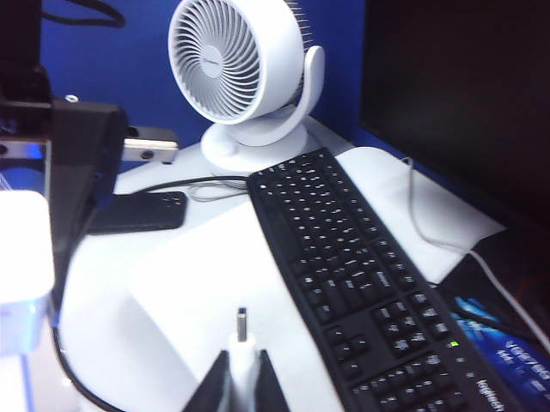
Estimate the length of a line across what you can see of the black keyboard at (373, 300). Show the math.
Real span ~ 14.3 cm
Edges: (316, 342), (417, 269)
Apparent span = sqrt((417 - 316)**2 + (342 - 269)**2) = 125 px
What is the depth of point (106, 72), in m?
0.648
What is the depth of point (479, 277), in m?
0.466
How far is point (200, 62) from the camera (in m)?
0.608
